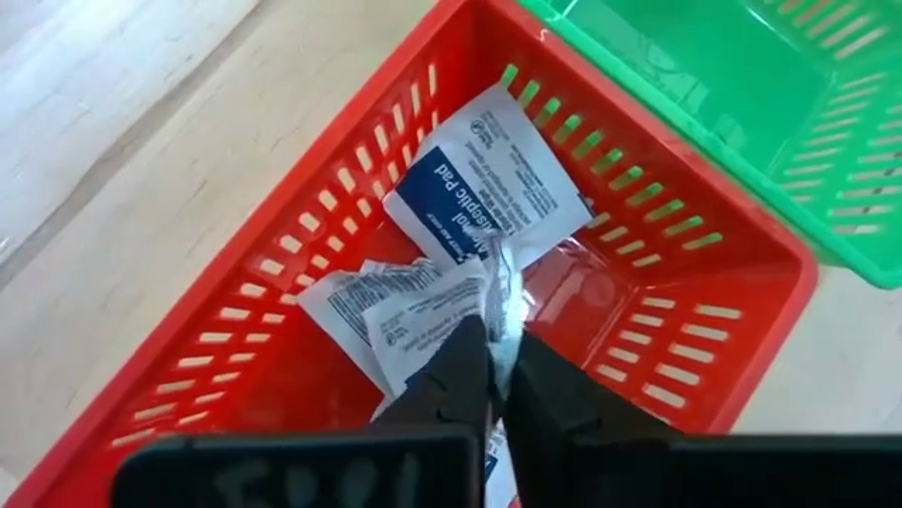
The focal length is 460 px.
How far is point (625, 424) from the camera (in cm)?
6.1
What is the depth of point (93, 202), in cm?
14.4
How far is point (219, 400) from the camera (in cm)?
13.4
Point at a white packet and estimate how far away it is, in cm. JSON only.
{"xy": [486, 181], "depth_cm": 13.7}
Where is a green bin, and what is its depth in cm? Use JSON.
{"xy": [768, 75], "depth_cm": 17.7}
